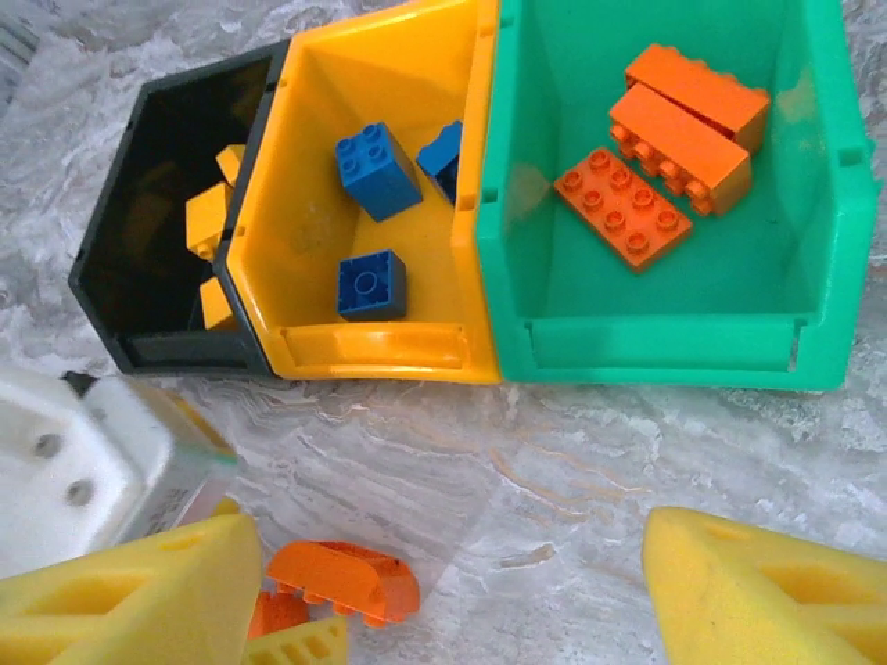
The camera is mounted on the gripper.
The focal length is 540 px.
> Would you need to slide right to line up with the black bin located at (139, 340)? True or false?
False.
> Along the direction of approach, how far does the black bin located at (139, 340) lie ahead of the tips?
0.210 meters.
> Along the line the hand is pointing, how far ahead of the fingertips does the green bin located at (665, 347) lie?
0.107 meters.
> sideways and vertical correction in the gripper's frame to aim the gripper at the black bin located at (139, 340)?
Left: 0.177 meters, down: 0.064 meters.
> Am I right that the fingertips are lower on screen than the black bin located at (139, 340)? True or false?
True.
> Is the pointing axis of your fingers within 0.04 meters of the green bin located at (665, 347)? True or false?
False.
